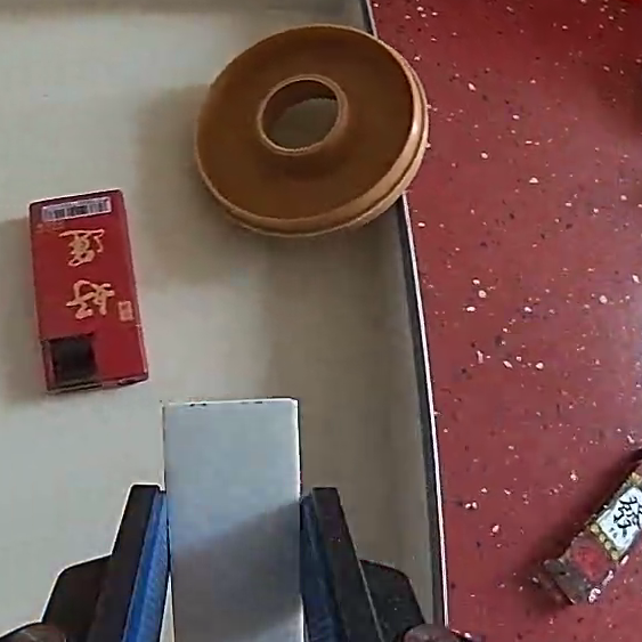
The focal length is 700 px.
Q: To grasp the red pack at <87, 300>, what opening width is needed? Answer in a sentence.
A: For the red pack at <87, 300>, the width is 3.4 centimeters.
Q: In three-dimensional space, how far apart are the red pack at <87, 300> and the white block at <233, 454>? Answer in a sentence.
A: The real-world distance between the red pack at <87, 300> and the white block at <233, 454> is approximately 12.4 centimeters.
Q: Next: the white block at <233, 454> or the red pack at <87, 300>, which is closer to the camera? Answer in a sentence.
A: The white block at <233, 454> and the red pack at <87, 300> differ in depth, and the closer of them is the white block.
